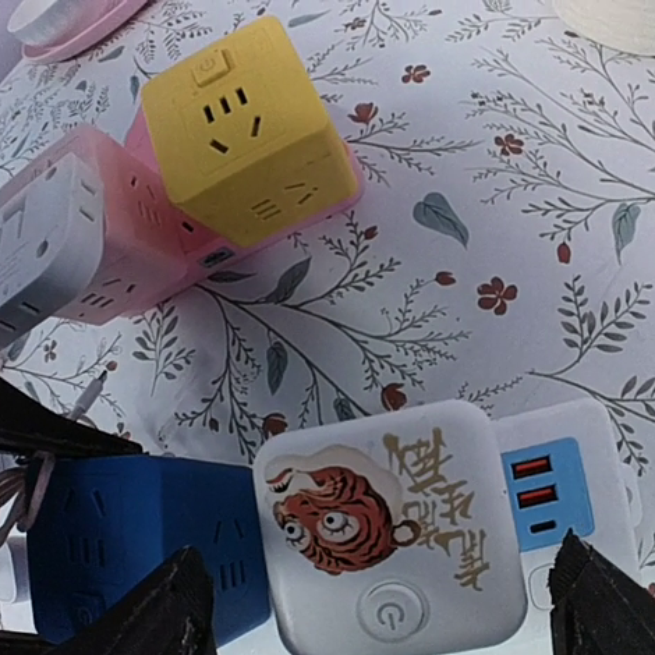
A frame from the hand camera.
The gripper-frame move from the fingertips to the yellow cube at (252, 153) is 4 cm left, 8 cm up and 9 cm forward.
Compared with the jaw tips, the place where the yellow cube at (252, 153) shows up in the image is higher.
